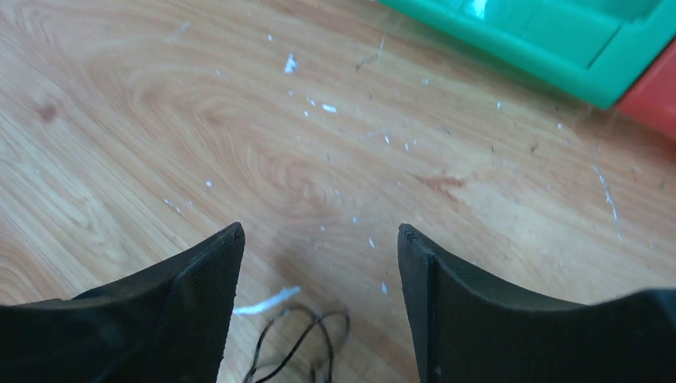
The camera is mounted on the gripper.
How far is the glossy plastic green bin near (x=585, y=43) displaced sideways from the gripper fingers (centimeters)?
That's 10.4 cm right.

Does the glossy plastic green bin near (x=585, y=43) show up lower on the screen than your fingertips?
No.

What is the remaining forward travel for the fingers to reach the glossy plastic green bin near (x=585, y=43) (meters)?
0.048 m or so.

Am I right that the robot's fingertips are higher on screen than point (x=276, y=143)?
No.

